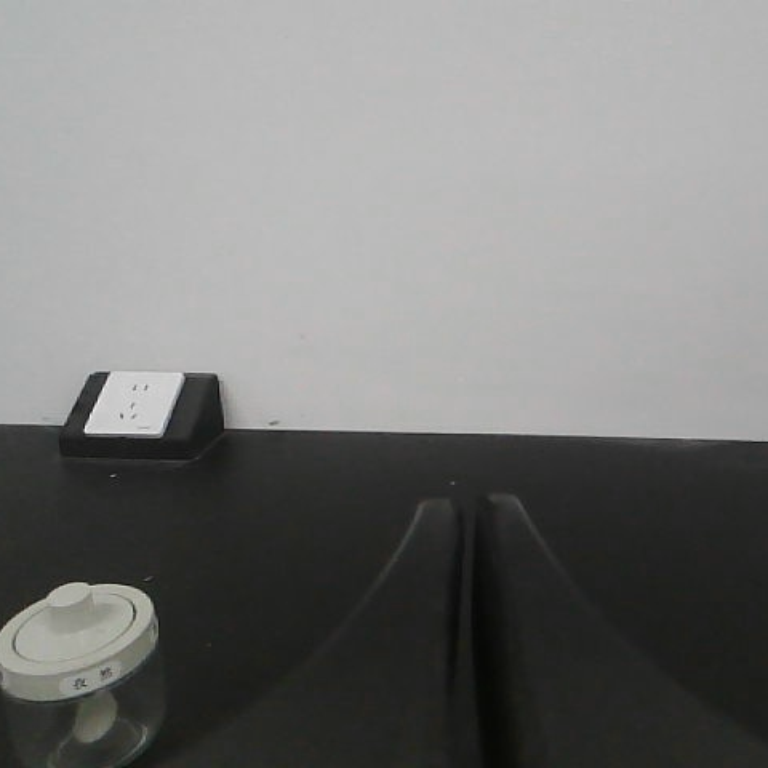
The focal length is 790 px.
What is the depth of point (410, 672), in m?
0.074
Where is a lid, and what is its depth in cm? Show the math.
Position in the image: (80, 639)
Edges: (63, 586), (87, 694)
Apparent span = √((87 - 63)² + (694 - 586)²) = 111 px
Actual span ≈ 6.0 cm
Depth = focal length × actual span / apparent span = 790 × 6.0 / 111 = 42.7 cm
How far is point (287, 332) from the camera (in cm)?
88.4
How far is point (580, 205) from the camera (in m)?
0.815
